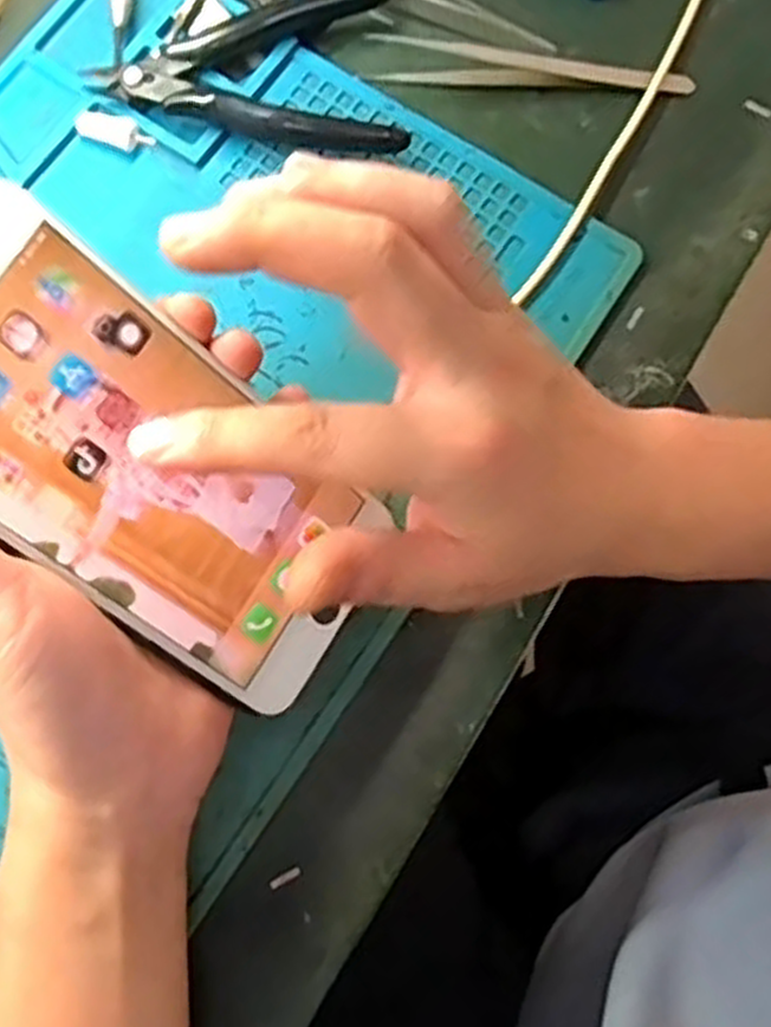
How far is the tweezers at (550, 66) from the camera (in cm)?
35.6
